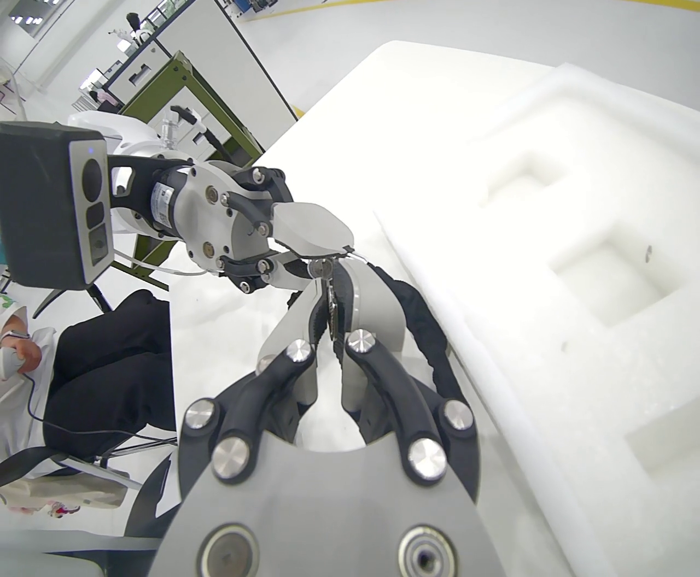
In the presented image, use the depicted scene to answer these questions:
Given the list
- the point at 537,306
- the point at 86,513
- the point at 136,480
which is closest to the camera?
the point at 537,306

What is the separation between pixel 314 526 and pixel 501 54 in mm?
1798

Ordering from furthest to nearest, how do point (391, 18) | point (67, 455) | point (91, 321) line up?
point (391, 18)
point (91, 321)
point (67, 455)

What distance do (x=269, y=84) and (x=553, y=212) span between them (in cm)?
156.4

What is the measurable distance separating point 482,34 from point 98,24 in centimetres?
606.1

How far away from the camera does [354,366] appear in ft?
0.285

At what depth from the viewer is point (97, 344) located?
0.605 meters

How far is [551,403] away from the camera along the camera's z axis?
5.22 inches

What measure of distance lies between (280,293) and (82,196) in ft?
0.741

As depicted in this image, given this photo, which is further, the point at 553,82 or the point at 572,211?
the point at 553,82

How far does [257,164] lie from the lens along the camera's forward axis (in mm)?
471

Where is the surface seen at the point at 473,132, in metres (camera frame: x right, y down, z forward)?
(0.118, -0.133, 0.226)

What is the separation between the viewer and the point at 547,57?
104.7cm

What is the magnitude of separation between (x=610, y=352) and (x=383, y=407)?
0.141m

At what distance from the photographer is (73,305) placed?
226.6 centimetres

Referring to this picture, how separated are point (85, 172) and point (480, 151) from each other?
264 millimetres

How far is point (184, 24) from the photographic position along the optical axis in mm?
1041

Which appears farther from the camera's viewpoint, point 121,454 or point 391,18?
point 391,18

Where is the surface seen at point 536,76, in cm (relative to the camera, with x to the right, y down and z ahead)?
(21.4, -22.5, 26.5)

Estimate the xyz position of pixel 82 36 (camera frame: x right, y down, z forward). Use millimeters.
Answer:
(-4187, -3979, 3675)

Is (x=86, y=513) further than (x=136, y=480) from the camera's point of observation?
Yes

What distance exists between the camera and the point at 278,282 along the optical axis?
0.177 m

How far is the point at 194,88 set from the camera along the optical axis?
2.042 feet
